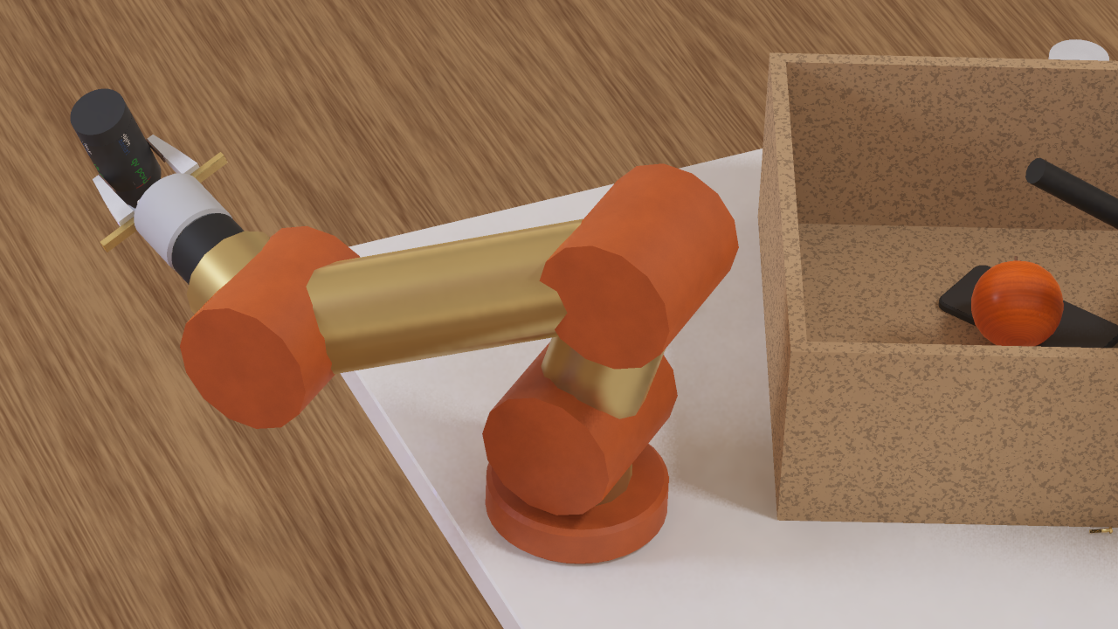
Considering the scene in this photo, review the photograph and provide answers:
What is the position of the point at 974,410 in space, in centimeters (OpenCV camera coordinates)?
(32.2, 7.4, 376.7)

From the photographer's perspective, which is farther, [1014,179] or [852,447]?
[1014,179]

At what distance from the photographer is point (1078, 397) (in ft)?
12.335

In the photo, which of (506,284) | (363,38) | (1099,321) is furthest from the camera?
(363,38)

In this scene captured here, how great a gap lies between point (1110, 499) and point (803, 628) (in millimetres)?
279

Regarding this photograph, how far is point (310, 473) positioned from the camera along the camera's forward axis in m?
4.872

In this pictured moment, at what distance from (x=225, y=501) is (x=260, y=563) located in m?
0.099

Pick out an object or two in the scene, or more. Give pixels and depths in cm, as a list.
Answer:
- bottle (115,143): 381.5 cm

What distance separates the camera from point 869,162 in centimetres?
410.0

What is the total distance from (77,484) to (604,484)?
1.236 meters

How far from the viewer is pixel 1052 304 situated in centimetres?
396.0

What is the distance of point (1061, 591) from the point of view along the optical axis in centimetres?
377.8

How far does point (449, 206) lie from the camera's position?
17.168ft

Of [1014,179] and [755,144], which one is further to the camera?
[755,144]

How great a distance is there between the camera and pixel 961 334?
13.208ft

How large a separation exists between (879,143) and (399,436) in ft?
1.643

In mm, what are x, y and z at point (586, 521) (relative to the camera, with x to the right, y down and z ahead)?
(21, 161, 3772)

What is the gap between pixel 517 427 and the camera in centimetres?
373.6
